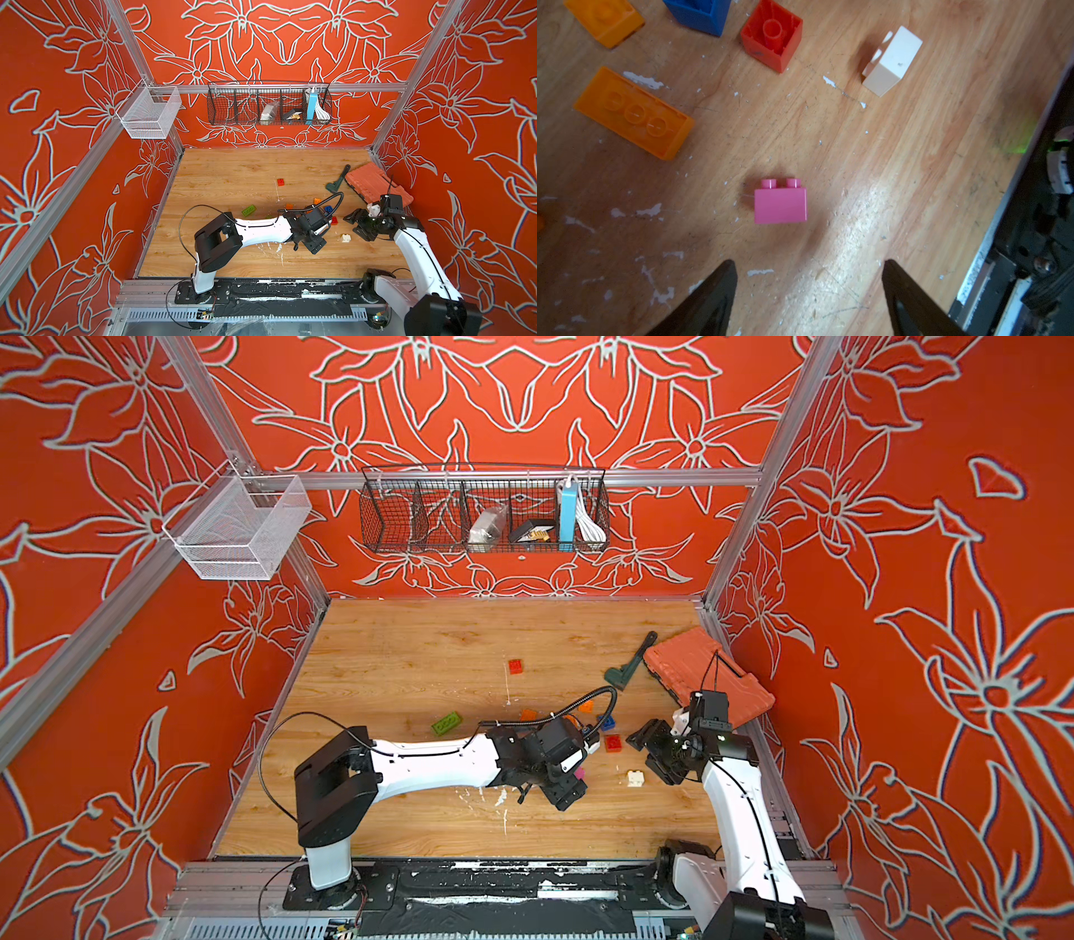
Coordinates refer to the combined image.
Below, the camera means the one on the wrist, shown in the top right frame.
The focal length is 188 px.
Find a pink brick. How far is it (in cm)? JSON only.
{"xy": [781, 204], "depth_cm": 11.5}
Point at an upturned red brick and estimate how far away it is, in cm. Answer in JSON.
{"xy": [772, 36], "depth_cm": 14.0}
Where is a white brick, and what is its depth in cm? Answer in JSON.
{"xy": [891, 60], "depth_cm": 13.0}
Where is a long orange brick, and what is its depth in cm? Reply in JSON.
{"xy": [634, 113], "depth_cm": 12.6}
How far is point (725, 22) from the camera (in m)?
0.149
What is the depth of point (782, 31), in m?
0.141
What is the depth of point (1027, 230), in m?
0.162
